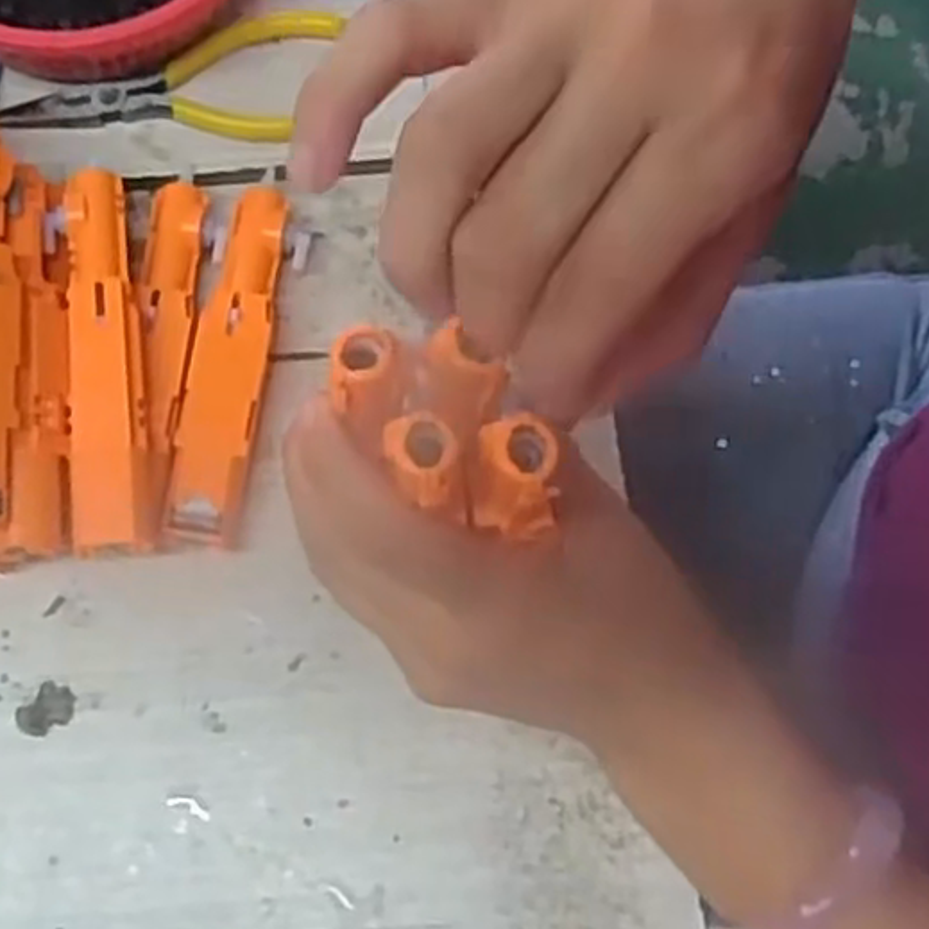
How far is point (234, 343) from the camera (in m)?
0.370
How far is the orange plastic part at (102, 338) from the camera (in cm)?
36.5
